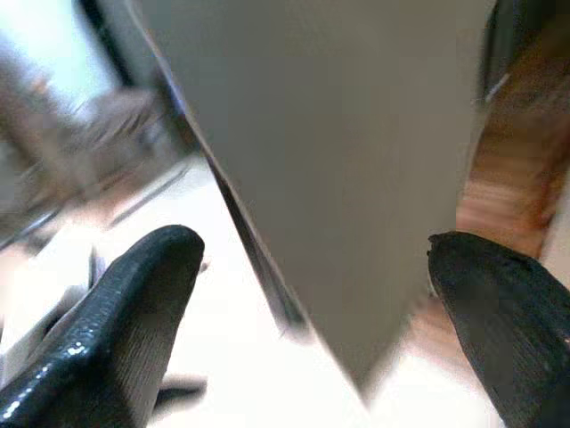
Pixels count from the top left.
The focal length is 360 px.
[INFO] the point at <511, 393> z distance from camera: 0.070 meters
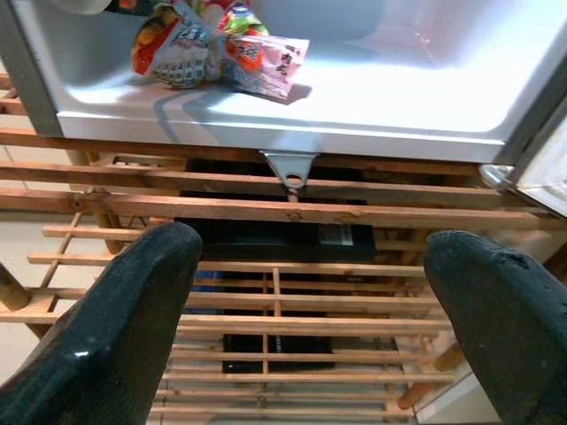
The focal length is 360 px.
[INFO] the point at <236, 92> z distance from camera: 0.299 meters
